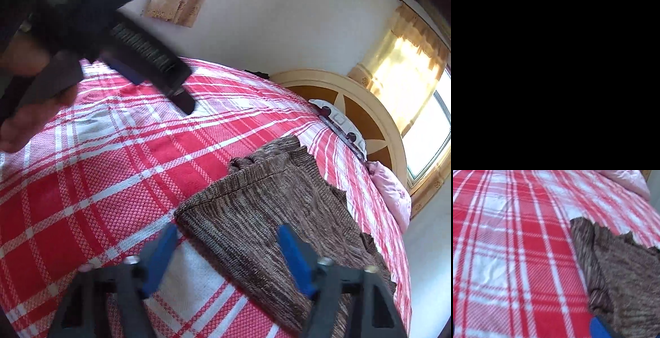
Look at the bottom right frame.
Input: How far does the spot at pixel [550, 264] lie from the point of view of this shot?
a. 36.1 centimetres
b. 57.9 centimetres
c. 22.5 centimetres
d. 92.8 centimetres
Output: c
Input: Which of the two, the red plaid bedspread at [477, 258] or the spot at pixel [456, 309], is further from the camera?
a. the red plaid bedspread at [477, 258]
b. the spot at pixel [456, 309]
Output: a
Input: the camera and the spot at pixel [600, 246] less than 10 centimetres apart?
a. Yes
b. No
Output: b
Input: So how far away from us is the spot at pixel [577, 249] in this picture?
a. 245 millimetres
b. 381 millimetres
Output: a
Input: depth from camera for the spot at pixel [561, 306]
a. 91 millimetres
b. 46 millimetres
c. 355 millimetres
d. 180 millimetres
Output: d
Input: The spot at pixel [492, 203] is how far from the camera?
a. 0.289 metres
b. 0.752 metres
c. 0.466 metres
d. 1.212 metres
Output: a
